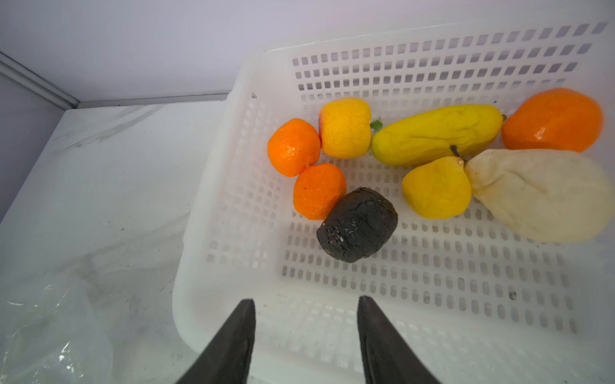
(1) Once the photo is flipped left to right, which side of the frame holds the long yellow fruit seen at (417, 140), left or right?
Solution: Left.
(2) If the gripper must move away from the small yellow fruit seen at (436, 187), should it shift left or right in this view?
Solution: Left.
(3) Where, left or right, would the small yellow fruit seen at (436, 187) be in a left-right mirrored copy of the picture?
Solution: Left.
(4) To push the basket seen at (498, 304) off the nearer of the photo's left and right edges, which side of it do I poke, right or left?
Solution: Left.
